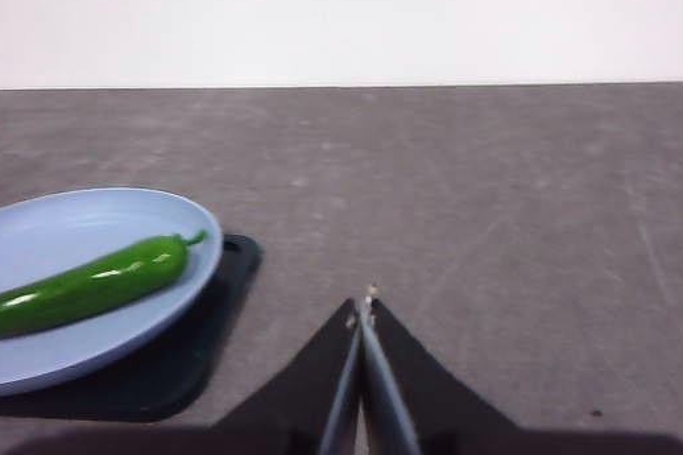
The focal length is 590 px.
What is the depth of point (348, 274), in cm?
39.5
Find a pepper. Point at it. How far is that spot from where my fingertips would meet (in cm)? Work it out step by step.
Where the fingertips would meet: at (360, 314), depth ≈ 13.4 cm
Pepper: at (59, 292), depth ≈ 33.4 cm
Forward = object depth − fingertip depth = 33.4 − 13.4 = 20.0 cm
Right of the fingertips ≈ -16.8 cm
Down from the fingertips ≈ 2.6 cm
Straight-line distance = √(forward² + right² + down²) = √(20.0² + (-16.8)² + 2.6²) = 26.2 cm
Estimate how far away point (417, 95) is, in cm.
71.3
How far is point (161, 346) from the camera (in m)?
0.34
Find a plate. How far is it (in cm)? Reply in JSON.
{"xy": [8, 240], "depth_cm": 41.9}
